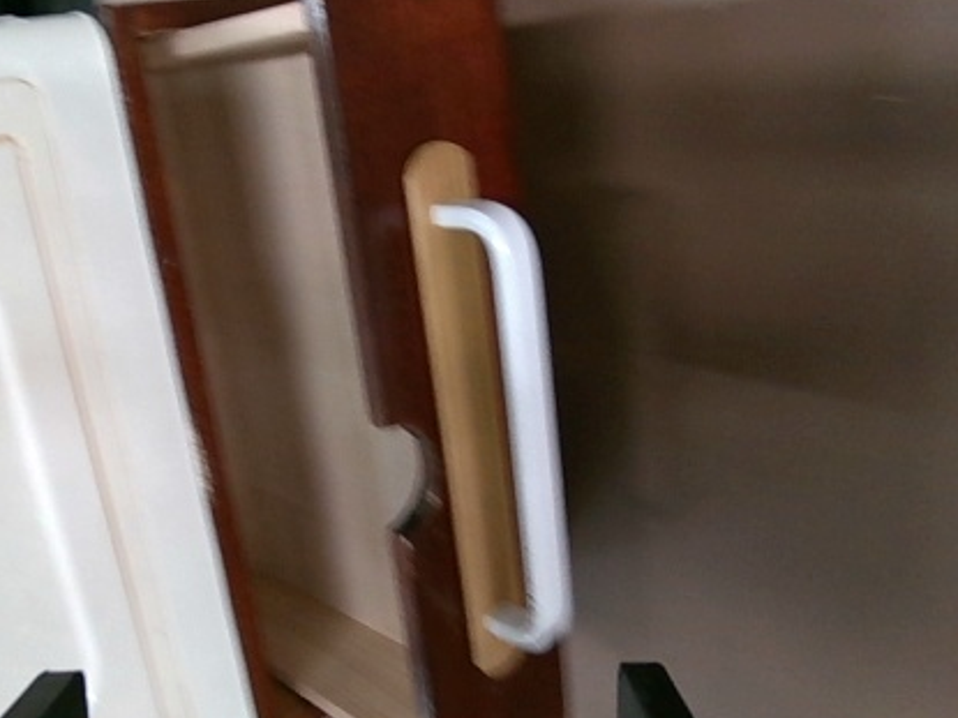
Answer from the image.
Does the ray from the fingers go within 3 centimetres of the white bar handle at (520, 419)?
no
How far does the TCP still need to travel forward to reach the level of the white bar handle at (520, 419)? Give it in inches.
5.8 inches
